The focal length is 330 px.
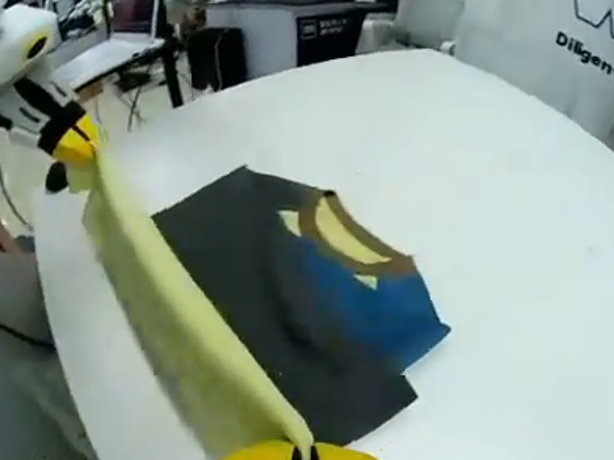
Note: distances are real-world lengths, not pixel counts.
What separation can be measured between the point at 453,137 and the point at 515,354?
38.0 centimetres

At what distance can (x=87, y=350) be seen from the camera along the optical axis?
24.9 cm

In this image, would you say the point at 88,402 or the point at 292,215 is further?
the point at 292,215

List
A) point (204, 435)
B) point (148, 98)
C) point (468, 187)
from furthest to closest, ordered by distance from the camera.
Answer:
point (148, 98) → point (468, 187) → point (204, 435)

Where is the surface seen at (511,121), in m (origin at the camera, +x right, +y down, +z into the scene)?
(0.439, -0.258, 0.602)

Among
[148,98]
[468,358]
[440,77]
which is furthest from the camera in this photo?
[148,98]

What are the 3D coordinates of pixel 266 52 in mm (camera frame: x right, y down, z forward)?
(-279, -1303, 2150)

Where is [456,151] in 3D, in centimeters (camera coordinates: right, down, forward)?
(23.3, -13.2, 48.0)

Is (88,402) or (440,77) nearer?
(88,402)

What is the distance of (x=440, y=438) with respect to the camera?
20.2 cm

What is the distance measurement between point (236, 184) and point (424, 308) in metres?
0.257

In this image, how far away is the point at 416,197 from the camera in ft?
1.293

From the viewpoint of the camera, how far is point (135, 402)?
21.9 centimetres

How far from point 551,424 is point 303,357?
0.241 metres

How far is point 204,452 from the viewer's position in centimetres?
19.5

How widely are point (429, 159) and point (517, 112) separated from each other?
428mm

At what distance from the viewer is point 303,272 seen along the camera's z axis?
30.7 centimetres

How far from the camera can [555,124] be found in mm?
651

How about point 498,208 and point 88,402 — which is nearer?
point 88,402

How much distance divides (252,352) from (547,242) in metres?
0.384

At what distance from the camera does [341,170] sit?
42.8 centimetres

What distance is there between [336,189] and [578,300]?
33.0cm

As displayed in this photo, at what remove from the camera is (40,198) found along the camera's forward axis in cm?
42.9
